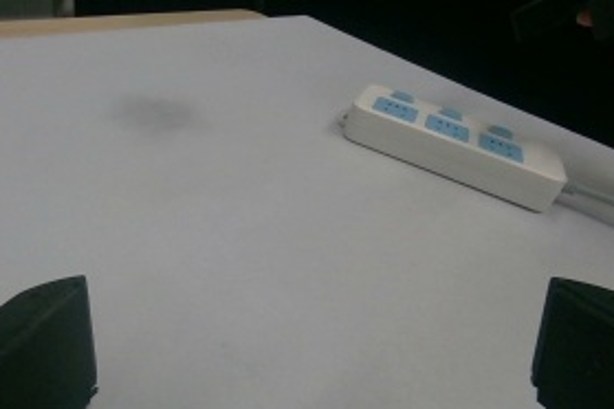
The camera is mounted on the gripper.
Tell me the actual length of the power strip. Measure in cm. Format: JSON -> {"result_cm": 16.2}
Where along the depth axis is the power strip, counting from the camera, in cm? Format: JSON -> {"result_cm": 35.7}
